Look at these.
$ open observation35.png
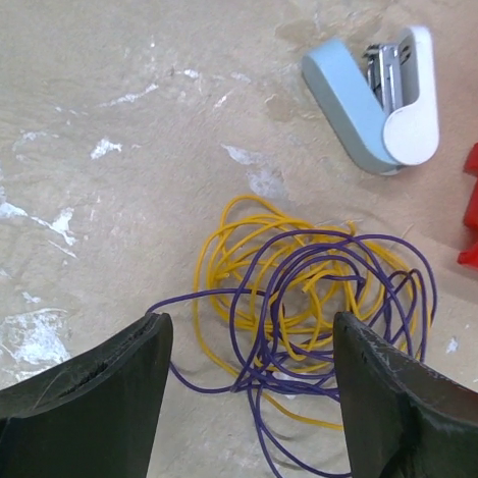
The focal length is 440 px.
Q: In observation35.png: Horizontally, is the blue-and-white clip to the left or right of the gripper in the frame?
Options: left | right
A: right
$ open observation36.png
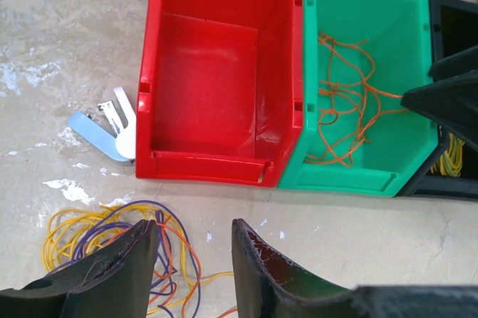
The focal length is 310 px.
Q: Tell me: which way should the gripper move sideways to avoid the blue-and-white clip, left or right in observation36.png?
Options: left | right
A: right
